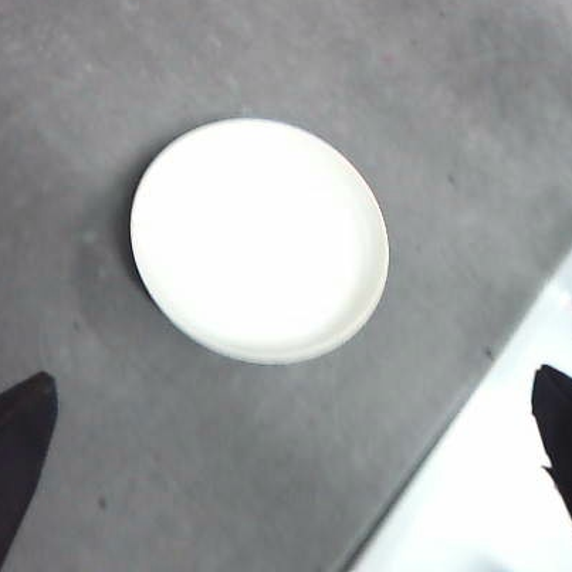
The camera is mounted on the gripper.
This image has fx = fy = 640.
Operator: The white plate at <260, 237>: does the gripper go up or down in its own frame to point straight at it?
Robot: Shift down.
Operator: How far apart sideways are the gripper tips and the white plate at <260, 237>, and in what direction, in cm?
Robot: It comes to 3.1 centimetres to the left.
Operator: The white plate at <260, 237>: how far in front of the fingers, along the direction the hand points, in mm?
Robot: 379 millimetres ahead.
